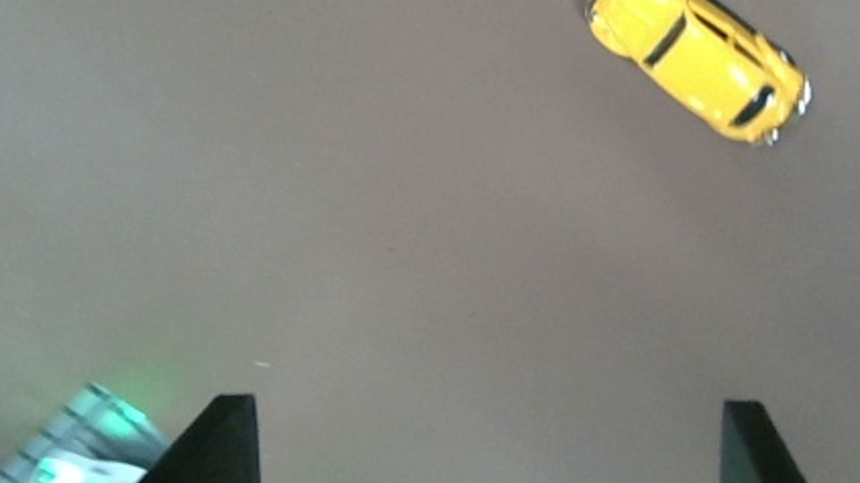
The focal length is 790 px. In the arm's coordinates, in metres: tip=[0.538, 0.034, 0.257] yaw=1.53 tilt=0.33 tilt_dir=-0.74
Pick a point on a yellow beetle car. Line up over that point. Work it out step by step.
Yellow beetle car: at (647, 9)
Spot straight below the gripper: (631, 71)
Offset right in the image ~ 0.008 m
Offset up in the image ~ 0.037 m
Image right, in the arm's axes = (cos(yaw), sin(yaw)) = (cos(1.53), sin(1.53)) = (0.041, 0.999)
Image up, in the arm's axes = (-sin(yaw), cos(yaw)) = (-0.999, 0.041)
Move = offset right * image right + offset up * image up = 0.008 * (0.041, 0.999) + 0.037 * (-0.999, 0.041) = (-0.037, 0.010) m
Goal = tip + move = (0.538, 0.034) + (-0.037, 0.010) = (0.501, 0.044) m
Length of the move = sqrt((-0.037)**2 + 0.010**2) = 0.038 m
Lined up before moving (within 0.02 m)? 0.038 >= 0.02, so no
